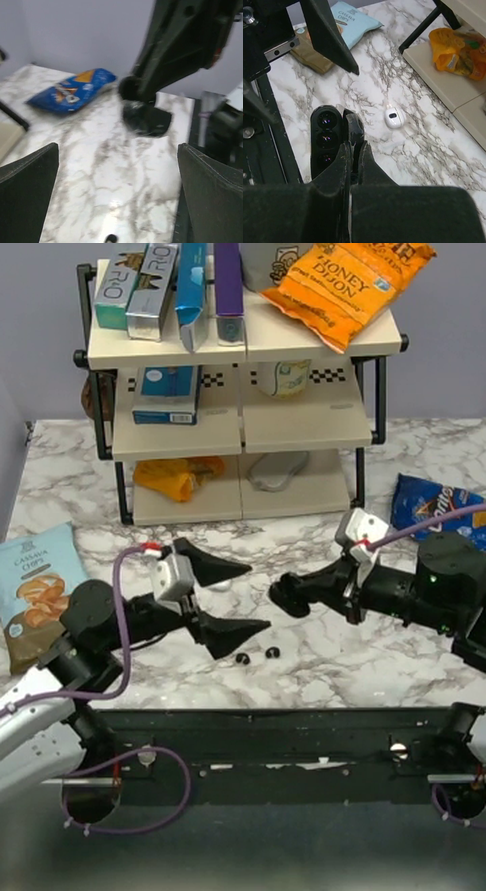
1. Checking: how far is the case located at (x=146, y=120) from my camera right now?
15.2 cm
2. What is the depth value of the point at (x=162, y=120)?
17.3 cm
3. please estimate depth for the point at (x=216, y=207)
8.3 cm
4. What is the Euclidean distance between the point at (x=191, y=153) and the case located at (x=146, y=120)?
4.4 cm
5. Judging by depth only, is the point at (x=195, y=193) nearer to the viewer than the point at (x=89, y=160)?
Yes
6. Between the point at (x=191, y=153) and the point at (x=20, y=179), which is at greater depth?
The point at (x=191, y=153)
7. Give the depth of the point at (x=73, y=202) relative to the camera.
42.8 cm
